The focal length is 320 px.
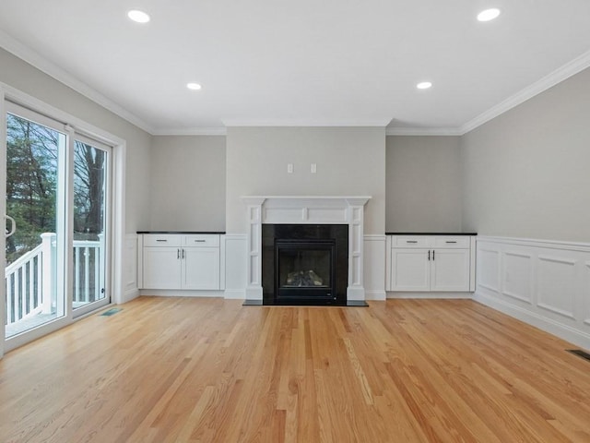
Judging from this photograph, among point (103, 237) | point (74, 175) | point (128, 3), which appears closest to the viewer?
point (128, 3)

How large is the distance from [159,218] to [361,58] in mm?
3721

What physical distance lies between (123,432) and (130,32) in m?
2.59

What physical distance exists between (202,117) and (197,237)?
5.37 feet

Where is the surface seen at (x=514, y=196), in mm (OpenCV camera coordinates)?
(2474, -285, 3633)

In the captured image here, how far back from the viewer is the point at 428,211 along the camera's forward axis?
4922 mm

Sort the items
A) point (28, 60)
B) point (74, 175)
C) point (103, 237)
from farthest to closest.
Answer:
point (103, 237) > point (74, 175) > point (28, 60)

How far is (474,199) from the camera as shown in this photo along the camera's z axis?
4523 mm

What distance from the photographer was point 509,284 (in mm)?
3713

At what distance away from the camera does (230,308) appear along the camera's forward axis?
3.94 meters

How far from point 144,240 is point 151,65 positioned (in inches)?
97.2

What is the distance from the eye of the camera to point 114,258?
4.11 metres

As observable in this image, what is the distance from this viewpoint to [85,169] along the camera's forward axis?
361 centimetres

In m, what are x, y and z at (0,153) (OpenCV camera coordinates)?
(-2.21, -0.51, 2.42)

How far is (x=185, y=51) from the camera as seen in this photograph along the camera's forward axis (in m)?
2.65

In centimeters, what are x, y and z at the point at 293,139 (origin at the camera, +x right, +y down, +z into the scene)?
(-2, -113, 446)

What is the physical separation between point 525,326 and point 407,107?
2.72m

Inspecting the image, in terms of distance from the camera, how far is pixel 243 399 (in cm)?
188

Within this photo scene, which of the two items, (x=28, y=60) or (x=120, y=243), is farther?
(x=120, y=243)

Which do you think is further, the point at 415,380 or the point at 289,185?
the point at 289,185

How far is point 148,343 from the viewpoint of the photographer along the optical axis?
109 inches

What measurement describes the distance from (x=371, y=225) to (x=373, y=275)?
0.68 meters

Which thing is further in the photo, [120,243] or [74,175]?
[120,243]
